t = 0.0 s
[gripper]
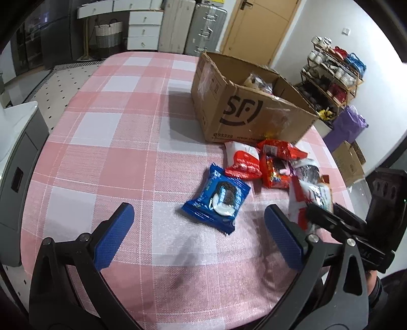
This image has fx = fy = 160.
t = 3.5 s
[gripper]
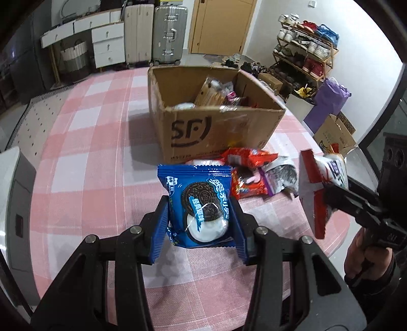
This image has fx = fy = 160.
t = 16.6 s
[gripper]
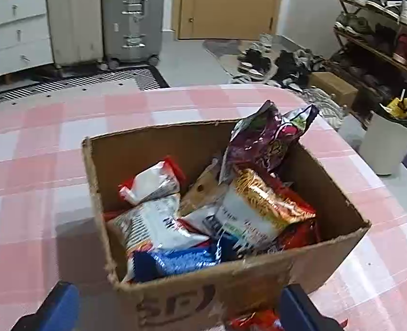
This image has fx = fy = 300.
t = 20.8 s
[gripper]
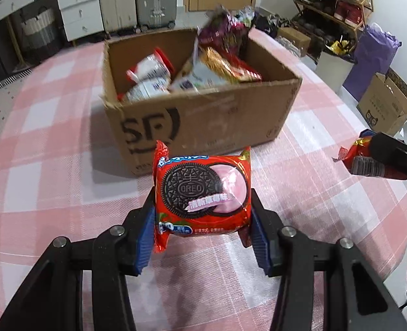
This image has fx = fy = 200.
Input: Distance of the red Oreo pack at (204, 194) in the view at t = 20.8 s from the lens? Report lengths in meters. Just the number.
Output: 0.100
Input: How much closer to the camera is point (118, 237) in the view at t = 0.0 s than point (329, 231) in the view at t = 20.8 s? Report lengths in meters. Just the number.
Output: 0.136
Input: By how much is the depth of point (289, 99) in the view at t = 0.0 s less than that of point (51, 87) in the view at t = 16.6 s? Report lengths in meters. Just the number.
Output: 1.284
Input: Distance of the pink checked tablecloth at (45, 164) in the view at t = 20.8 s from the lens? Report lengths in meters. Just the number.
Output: 0.253
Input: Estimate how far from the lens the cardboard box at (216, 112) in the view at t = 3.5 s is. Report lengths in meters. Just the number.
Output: 0.203
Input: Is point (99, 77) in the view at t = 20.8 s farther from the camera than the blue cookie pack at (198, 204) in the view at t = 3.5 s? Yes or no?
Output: Yes.
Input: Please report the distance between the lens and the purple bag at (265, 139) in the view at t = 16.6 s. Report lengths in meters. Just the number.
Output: 0.273
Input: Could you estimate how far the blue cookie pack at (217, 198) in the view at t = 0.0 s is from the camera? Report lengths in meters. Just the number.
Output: 0.186
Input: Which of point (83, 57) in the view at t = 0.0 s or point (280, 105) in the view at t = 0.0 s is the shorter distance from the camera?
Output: point (280, 105) in the view at t = 0.0 s
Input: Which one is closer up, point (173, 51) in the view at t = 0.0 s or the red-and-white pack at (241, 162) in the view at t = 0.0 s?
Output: red-and-white pack at (241, 162) in the view at t = 0.0 s
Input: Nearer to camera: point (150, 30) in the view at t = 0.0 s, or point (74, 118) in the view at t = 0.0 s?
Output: point (74, 118) in the view at t = 0.0 s
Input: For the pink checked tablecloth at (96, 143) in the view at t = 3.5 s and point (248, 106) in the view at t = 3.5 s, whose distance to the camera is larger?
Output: point (248, 106) in the view at t = 3.5 s
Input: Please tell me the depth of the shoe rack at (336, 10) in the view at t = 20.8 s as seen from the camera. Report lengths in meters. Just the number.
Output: 1.024
